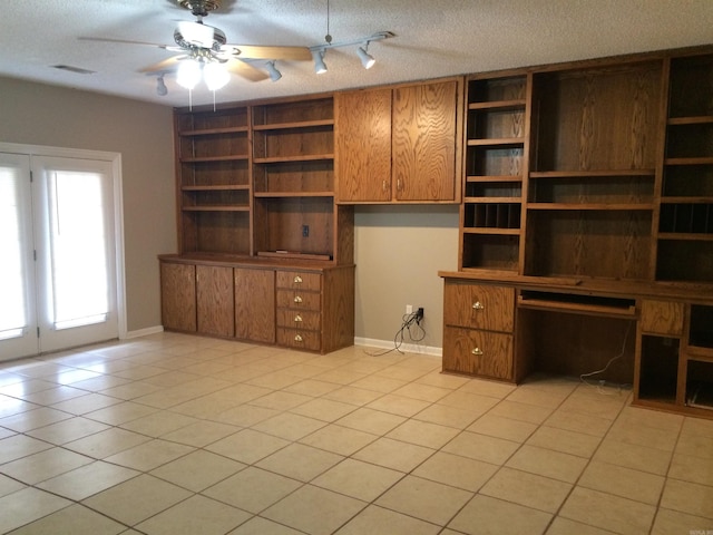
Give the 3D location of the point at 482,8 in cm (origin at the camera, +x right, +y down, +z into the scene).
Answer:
(70, -144, 311)

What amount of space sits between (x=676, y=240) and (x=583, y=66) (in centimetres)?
146

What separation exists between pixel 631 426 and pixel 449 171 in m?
2.40

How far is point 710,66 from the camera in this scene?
3.96 meters

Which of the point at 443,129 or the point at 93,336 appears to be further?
the point at 93,336

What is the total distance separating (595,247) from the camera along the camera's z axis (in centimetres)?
446

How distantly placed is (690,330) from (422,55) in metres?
2.66

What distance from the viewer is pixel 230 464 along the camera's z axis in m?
2.99

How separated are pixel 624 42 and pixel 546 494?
2.91 m

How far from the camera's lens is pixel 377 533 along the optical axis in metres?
2.36

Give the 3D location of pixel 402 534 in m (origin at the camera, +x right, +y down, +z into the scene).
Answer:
(0.19, 1.12, 2.35)

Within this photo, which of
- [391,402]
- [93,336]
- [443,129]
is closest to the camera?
[391,402]

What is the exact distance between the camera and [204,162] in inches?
253

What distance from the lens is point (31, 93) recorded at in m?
5.04

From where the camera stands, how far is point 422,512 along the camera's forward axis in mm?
2537

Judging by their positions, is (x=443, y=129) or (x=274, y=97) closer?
(x=443, y=129)

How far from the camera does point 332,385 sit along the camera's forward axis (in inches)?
172

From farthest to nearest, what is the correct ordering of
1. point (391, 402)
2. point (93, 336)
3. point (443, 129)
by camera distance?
point (93, 336) → point (443, 129) → point (391, 402)

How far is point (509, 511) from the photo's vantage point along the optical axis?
2549 mm

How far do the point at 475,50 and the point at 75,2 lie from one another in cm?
255

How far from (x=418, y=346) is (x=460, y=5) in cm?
321

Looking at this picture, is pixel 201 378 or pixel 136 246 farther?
pixel 136 246

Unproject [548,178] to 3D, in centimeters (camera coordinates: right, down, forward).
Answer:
(158, -73, 459)
